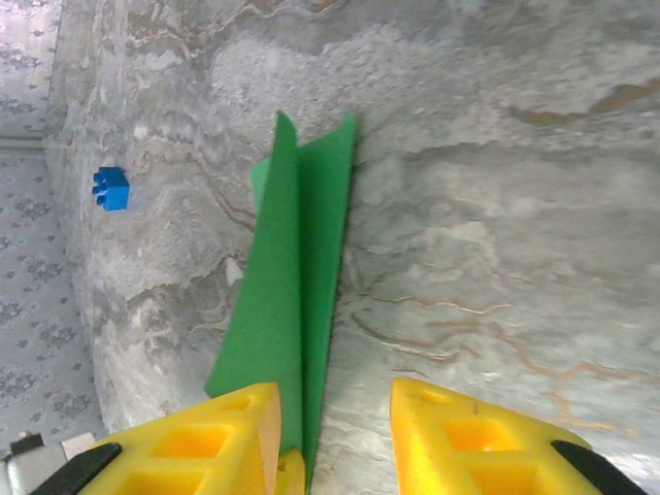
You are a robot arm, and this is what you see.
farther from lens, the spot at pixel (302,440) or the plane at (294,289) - the spot at pixel (302,440)
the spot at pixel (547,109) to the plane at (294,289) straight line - 11.3cm
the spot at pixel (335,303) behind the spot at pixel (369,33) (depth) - 3.4cm
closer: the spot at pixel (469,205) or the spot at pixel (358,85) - the spot at pixel (469,205)
